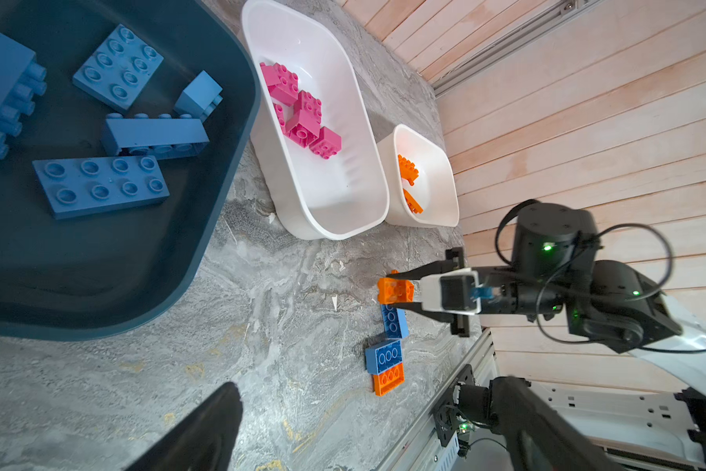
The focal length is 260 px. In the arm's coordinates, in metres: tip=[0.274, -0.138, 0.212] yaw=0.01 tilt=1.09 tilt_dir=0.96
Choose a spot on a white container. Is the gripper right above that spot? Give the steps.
White container: at (330, 197)
Where the gripper would land: (185, 367)
Gap right in the image: about 0.140 m
Gap up in the image: about 0.202 m
Image right, in the arm's axes = (cos(yaw), sin(yaw)) = (cos(0.01), sin(0.01)) = (1.000, 0.010)
Image up, in the arm's axes = (-sin(yaw), cos(yaw)) = (-0.010, 1.000)
Move = gap right * image right + gap up * image up = 0.140 * (1.000, 0.010) + 0.202 * (-0.010, 1.000) = (0.138, 0.203) m
New position = tip + move = (0.274, -0.138) + (0.138, 0.203) = (0.412, 0.065) m
Distance to move = sqrt(0.138^2 + 0.203^2) = 0.245 m
Lined up (within 0.02 m)? 0.245 >= 0.02, so no
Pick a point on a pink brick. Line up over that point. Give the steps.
Pink brick: at (328, 144)
Where the gripper would land: (185, 367)
Gap right in the image: about 0.106 m
Gap up in the image: about 0.250 m
Image right, in the arm's axes = (cos(yaw), sin(yaw)) = (cos(0.01), sin(0.01)) = (1.000, 0.010)
Image up, in the arm's axes = (-sin(yaw), cos(yaw)) = (-0.010, 1.000)
Move = gap right * image right + gap up * image up = 0.106 * (1.000, 0.010) + 0.250 * (-0.010, 1.000) = (0.103, 0.251) m
New position = tip + move = (0.274, -0.138) + (0.103, 0.251) = (0.377, 0.113) m
Distance to move = sqrt(0.103^2 + 0.251^2) = 0.271 m
Lined up before the move (within 0.02 m)? 0.271 >= 0.02, so no
